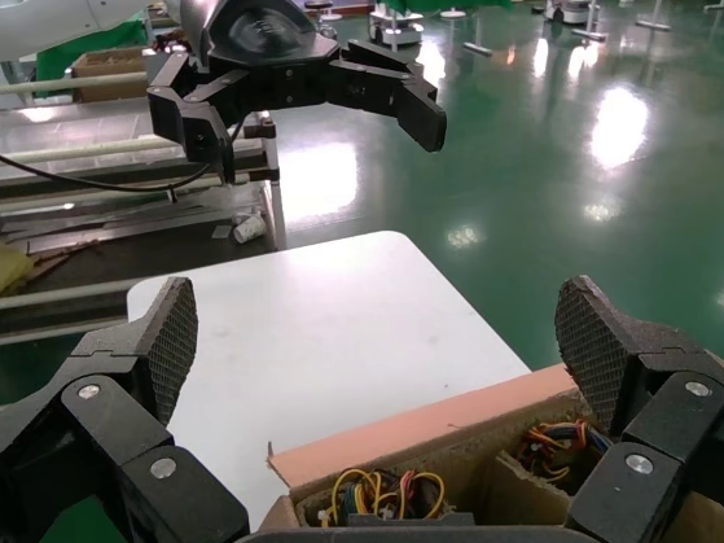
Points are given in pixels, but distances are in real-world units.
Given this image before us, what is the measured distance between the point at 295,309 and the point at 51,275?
0.734 metres

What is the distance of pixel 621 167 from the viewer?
2878mm

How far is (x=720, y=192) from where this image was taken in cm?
264.2

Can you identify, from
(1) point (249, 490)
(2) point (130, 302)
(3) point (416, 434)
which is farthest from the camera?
(2) point (130, 302)

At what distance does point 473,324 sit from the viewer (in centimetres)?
84.6

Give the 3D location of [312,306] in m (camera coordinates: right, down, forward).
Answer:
(-0.078, 0.054, 0.881)

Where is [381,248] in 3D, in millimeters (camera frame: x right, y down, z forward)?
(33, -42, 1015)

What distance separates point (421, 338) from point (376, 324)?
0.237 feet

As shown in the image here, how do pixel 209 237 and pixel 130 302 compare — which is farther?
pixel 209 237

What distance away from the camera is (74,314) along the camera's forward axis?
1.186m

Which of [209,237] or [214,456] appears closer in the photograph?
[214,456]

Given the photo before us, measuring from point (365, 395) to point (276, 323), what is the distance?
0.195m

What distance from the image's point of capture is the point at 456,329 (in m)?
0.833

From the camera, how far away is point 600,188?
2.699 metres

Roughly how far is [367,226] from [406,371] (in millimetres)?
1743

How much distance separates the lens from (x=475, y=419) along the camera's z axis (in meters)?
0.445

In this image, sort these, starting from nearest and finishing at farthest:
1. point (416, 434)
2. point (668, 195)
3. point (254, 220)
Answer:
point (416, 434) → point (254, 220) → point (668, 195)

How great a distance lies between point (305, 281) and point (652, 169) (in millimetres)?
2512

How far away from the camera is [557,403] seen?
466 millimetres

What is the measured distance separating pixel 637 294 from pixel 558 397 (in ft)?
5.863

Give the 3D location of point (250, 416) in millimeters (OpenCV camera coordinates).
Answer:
(-139, 180, 701)

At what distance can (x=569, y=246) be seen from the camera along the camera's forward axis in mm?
2315

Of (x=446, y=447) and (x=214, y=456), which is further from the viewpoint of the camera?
(x=214, y=456)
